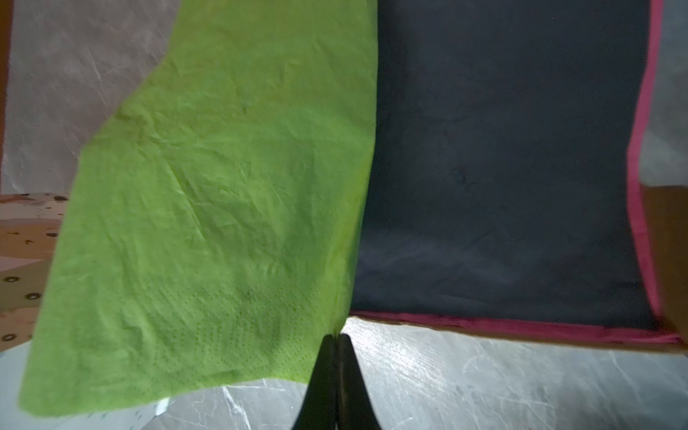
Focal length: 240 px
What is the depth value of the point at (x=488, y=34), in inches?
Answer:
5.0 inches.
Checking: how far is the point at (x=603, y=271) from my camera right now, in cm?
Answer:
12.5 centimetres.
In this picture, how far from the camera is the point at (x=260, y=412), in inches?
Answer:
9.3 inches.
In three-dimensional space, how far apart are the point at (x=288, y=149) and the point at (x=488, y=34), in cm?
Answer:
11.8 centimetres.
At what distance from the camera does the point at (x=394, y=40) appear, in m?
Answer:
0.137 metres.
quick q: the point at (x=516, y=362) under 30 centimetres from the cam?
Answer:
Yes.
